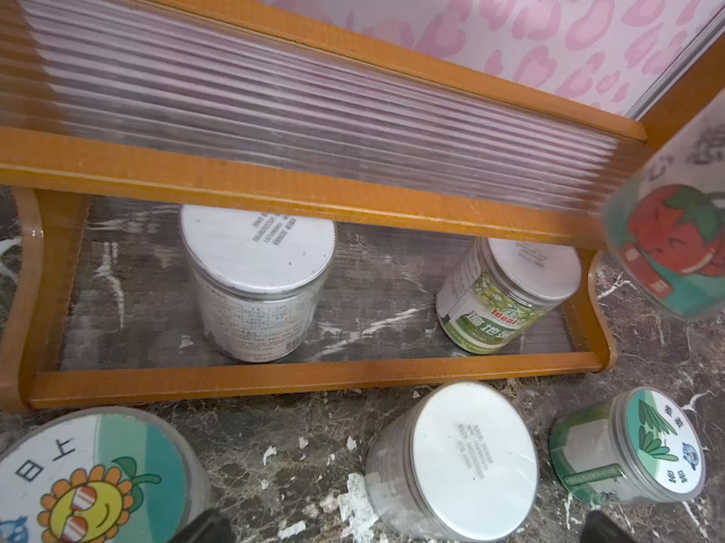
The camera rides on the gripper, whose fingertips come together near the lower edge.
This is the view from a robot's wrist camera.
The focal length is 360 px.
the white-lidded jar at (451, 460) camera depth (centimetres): 20.5
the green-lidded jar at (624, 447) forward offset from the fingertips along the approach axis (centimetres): 14.7
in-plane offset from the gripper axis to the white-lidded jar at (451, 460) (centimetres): right: 2.8 / down: 6.9
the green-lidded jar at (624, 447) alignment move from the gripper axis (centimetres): right: 17.2 / down: 11.8
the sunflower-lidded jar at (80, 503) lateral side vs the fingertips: left
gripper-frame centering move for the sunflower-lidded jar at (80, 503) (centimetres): left: 13.6 / down: 4.5
